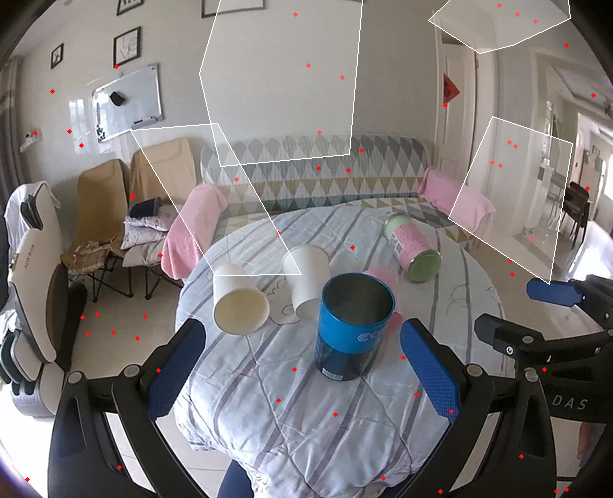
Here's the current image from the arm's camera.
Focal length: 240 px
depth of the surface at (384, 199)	59.3 in
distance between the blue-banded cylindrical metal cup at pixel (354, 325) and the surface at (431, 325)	7.2 in
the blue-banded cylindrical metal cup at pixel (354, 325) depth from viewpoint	6.9 in
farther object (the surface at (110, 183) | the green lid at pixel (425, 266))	The surface at (110, 183)
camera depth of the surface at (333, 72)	48.4 in
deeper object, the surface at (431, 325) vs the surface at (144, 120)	The surface at (144, 120)
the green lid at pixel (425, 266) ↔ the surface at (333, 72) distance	59.4 in
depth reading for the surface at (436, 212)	51.9 in
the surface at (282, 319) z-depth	12.3 in
